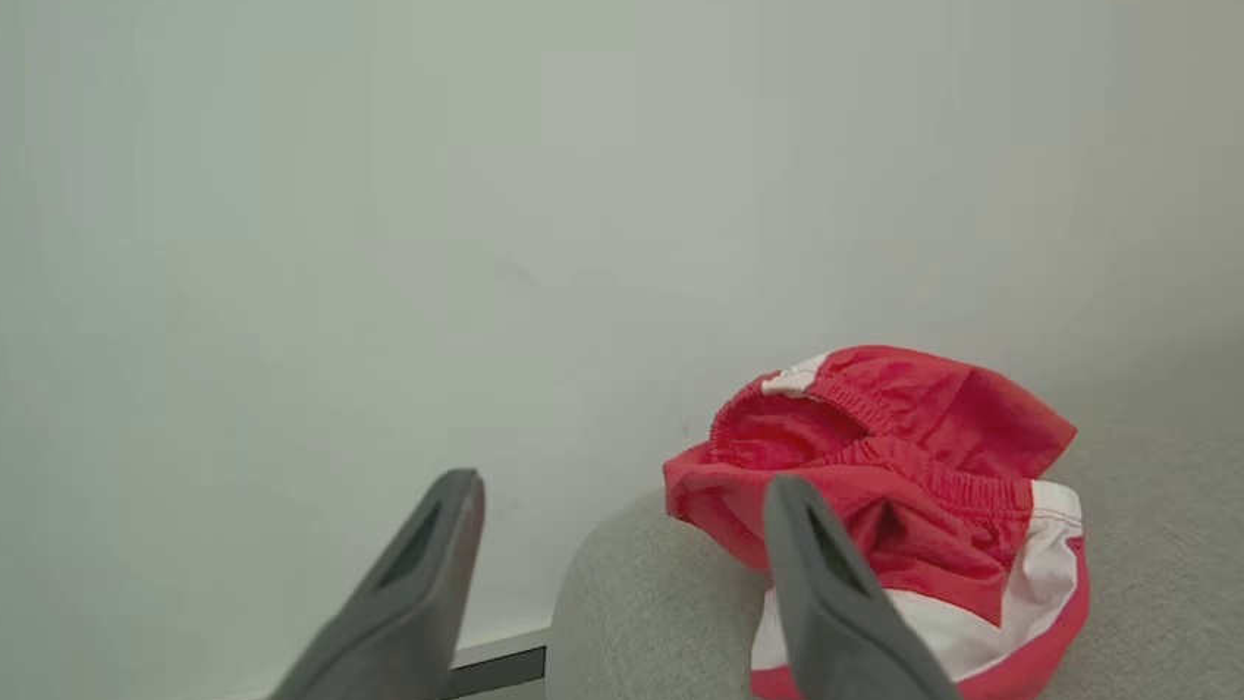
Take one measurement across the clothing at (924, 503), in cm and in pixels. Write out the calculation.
Physical span: about 14.7 cm
Edges: (747, 384), (1085, 612)
Span in pixels = sqrt((1085 - 747)^2 + (612 - 384)^2) = 408 px
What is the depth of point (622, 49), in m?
0.542
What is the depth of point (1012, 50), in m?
0.596
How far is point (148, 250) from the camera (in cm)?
53.5
